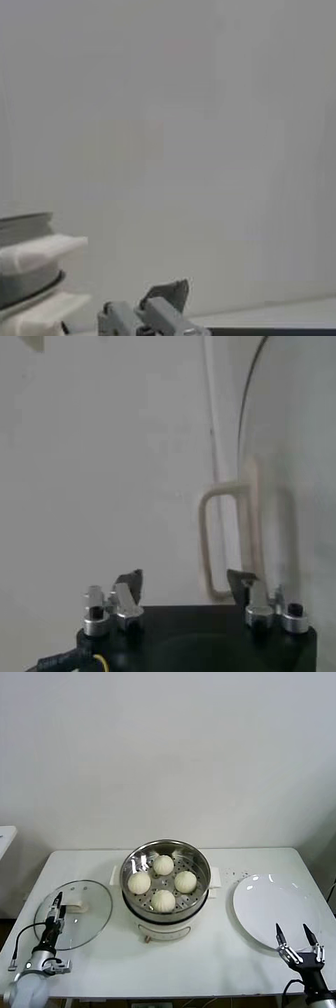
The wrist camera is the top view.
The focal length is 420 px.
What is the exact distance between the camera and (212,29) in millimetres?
660

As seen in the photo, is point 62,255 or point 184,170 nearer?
point 62,255

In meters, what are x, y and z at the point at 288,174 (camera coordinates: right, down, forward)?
(0.192, 0.010, 0.644)

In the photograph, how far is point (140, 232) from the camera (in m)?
0.689

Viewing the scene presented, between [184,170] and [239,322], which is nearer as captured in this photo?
[239,322]

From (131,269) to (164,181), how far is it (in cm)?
15.3

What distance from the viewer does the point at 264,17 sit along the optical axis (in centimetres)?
64.5

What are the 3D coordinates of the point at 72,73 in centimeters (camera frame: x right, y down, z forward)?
(-14.6, -14.7, 71.0)

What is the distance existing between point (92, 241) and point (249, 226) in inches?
10.06

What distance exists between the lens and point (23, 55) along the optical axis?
725 mm

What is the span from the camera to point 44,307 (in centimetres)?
39.1

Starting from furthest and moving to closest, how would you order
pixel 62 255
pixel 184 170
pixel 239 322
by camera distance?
pixel 184 170, pixel 239 322, pixel 62 255

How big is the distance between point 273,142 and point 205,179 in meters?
0.123

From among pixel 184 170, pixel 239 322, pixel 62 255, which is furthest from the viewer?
pixel 184 170

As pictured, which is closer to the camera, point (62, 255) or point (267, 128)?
point (62, 255)

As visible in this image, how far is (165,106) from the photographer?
2.238ft

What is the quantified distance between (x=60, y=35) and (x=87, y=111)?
0.403ft

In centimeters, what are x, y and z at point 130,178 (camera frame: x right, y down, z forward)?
(-5.8, 1.7, 70.3)

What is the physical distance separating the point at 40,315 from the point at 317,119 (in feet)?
1.560

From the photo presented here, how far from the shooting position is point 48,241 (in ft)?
1.331

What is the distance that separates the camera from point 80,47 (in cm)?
70.5

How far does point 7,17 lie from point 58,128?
7.49 inches

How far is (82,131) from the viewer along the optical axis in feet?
2.351
